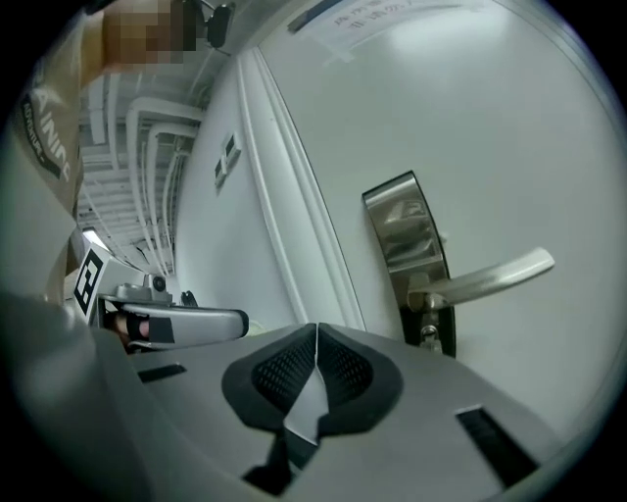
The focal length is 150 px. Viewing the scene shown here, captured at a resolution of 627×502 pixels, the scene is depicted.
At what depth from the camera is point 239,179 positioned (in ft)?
1.246

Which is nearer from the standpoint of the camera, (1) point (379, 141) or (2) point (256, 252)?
(1) point (379, 141)

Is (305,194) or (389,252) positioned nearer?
(389,252)

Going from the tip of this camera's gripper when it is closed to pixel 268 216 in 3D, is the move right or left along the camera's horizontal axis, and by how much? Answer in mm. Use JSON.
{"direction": "left", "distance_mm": 78}

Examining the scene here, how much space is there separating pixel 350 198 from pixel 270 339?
0.191 metres

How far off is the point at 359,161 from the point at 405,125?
78 millimetres

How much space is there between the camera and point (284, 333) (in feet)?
0.287

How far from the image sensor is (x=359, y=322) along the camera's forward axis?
214mm

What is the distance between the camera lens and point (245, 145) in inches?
13.52

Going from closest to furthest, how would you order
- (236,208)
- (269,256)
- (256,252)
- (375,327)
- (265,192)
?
(375,327), (265,192), (269,256), (256,252), (236,208)

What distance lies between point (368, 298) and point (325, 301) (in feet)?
0.230

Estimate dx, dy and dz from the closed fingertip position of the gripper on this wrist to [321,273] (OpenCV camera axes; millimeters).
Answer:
(18, -15, 129)

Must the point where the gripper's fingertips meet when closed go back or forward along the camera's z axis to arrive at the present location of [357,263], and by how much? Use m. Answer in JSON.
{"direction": "forward", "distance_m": 0.101}

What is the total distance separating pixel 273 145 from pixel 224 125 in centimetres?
45.0

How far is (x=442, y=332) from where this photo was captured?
133 mm

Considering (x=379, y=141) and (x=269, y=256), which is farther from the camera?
(x=269, y=256)

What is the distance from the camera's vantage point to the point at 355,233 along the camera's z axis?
204 millimetres

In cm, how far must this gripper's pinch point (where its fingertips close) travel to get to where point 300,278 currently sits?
14.3

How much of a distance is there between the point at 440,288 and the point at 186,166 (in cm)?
185.3

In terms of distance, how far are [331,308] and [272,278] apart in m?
0.161

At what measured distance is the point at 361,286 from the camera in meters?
0.208

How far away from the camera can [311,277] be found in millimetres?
242

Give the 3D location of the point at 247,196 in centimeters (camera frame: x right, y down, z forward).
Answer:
(-17.8, -14.0, 35.9)

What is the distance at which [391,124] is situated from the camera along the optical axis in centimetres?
14.7

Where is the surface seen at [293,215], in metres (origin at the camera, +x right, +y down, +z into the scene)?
(-0.037, -0.059, 0.248)

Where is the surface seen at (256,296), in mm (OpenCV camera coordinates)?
(-168, 135, 396)

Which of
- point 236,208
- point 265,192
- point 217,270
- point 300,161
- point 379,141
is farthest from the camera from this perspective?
point 217,270
